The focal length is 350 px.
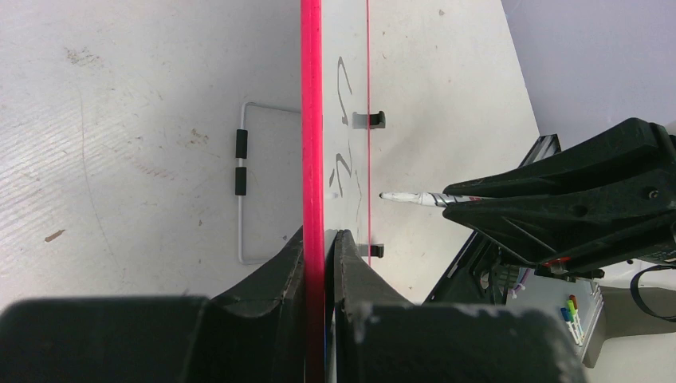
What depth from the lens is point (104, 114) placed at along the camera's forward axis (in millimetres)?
257

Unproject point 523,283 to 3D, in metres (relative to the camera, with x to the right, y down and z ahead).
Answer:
(0.367, 0.172, 0.671)

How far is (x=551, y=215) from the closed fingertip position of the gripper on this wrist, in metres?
0.149

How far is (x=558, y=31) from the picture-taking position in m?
0.620

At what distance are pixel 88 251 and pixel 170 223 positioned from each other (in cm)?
5.9

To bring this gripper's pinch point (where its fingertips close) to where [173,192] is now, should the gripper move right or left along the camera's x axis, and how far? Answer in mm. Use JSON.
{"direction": "left", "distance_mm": 131}

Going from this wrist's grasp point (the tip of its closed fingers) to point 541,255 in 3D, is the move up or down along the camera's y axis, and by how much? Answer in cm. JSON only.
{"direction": "down", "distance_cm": 2.6}

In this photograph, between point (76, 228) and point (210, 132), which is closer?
point (76, 228)

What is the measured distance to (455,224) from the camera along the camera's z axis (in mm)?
533

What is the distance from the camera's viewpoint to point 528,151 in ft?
2.213

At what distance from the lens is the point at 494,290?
60.0 centimetres

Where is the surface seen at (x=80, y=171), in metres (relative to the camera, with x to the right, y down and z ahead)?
(-0.187, -0.018, 0.249)

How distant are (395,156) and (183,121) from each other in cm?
26.0

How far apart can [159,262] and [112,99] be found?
0.132 metres

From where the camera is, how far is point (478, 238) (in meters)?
0.572

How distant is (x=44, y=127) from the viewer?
0.236 metres

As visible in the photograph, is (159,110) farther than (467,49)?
No

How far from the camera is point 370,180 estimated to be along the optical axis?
42.0cm

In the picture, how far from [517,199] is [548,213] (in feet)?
0.063

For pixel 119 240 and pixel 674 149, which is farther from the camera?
pixel 119 240

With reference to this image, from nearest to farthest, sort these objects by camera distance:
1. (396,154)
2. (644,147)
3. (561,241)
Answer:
1. (644,147)
2. (561,241)
3. (396,154)

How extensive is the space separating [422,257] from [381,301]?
431 millimetres

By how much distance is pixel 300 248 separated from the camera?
0.114 meters

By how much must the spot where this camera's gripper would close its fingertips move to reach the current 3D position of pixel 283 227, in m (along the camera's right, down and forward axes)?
(-0.049, 0.016, 0.202)

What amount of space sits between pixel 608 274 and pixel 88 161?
1.986 feet

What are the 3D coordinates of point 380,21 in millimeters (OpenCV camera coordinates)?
(55, -216, 427)

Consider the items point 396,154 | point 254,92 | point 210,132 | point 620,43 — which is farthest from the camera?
point 620,43
